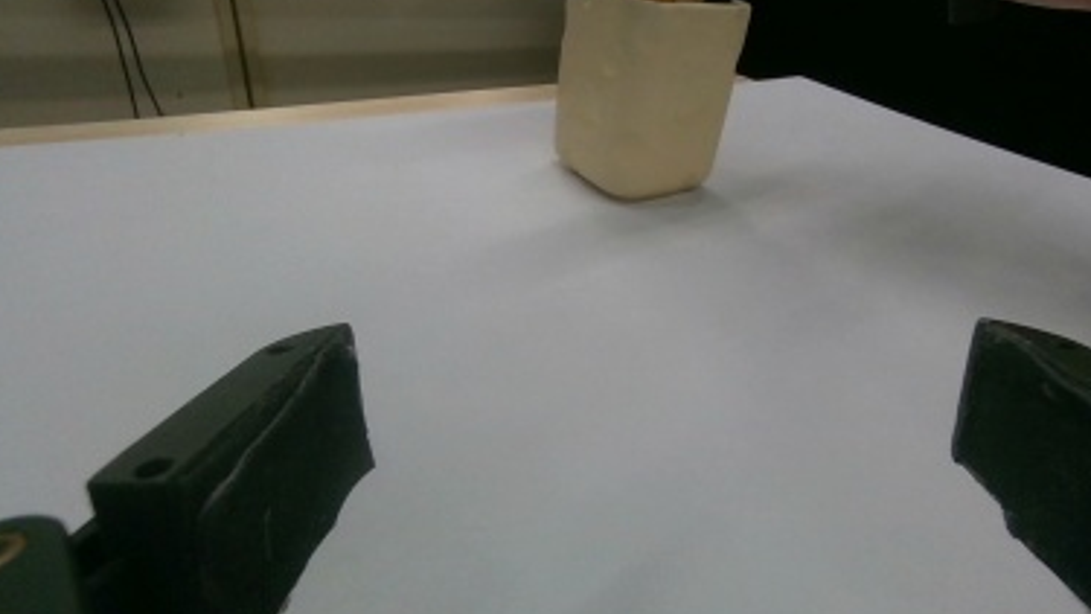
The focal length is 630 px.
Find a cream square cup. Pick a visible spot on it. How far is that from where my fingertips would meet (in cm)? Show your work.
Where the fingertips would meet: at (651, 348), depth ≈ 11.4 cm
Cream square cup: at (650, 50), depth ≈ 31.4 cm
Ahead = object depth − fingertip depth = 31.4 − 11.4 = 20.0 cm
Right of the fingertips ≈ 1.7 cm
Down from the fingertips ≈ -13.5 cm
Total distance = √(ahead² + right² + down²) = √(20.0² + 1.7² + (-13.5)²) = 24.2 cm
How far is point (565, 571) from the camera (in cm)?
17.0
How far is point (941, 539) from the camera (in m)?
0.20
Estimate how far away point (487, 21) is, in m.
1.62
